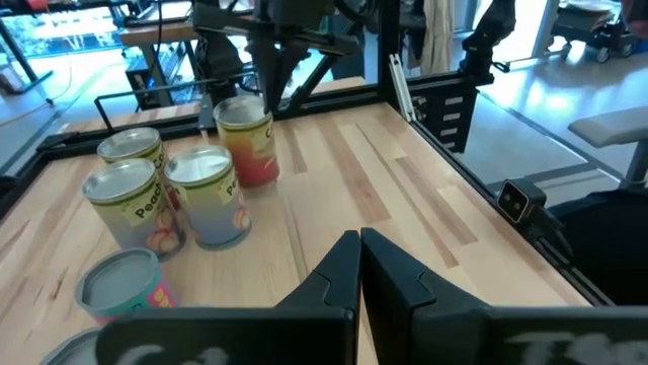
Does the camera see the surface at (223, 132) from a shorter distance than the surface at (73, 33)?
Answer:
yes
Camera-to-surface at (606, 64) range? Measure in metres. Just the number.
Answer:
3.236
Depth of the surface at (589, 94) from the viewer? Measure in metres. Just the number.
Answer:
2.721
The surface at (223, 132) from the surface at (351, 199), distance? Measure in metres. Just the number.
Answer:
0.209
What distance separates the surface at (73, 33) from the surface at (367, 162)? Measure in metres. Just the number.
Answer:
4.207
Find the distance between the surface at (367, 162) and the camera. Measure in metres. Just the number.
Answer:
0.574
